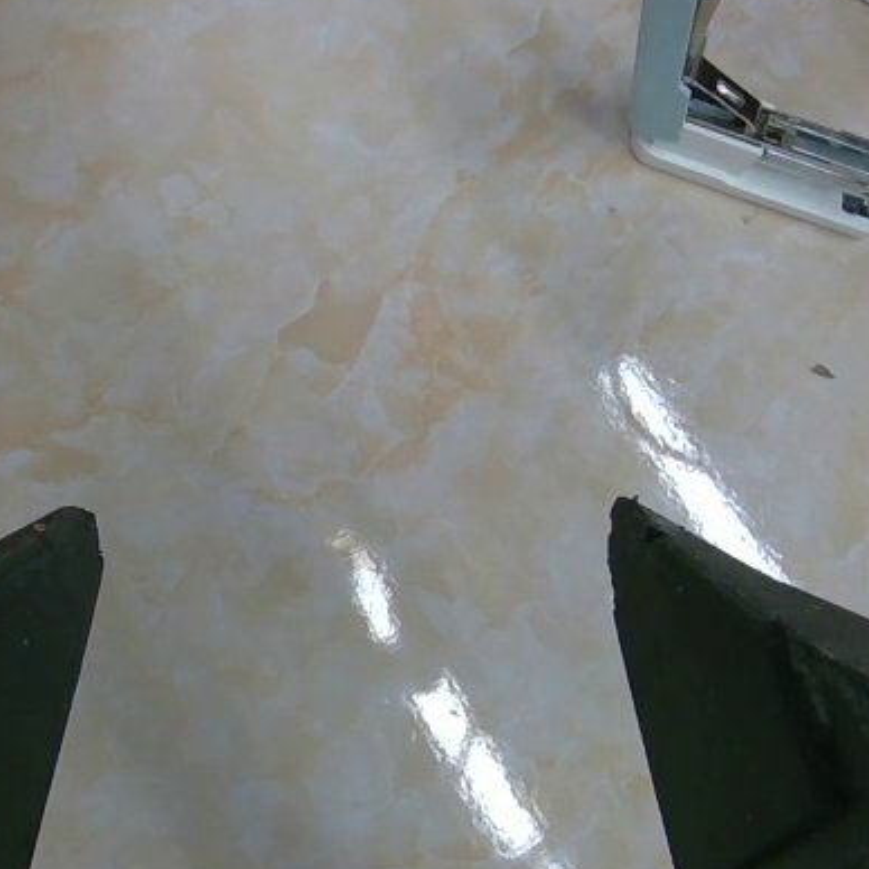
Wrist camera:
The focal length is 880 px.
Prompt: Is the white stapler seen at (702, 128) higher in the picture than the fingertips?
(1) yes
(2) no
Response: (1) yes

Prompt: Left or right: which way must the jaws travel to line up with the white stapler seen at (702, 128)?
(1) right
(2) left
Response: (1) right

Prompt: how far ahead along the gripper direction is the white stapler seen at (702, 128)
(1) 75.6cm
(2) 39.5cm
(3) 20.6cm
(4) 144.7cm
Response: (3) 20.6cm

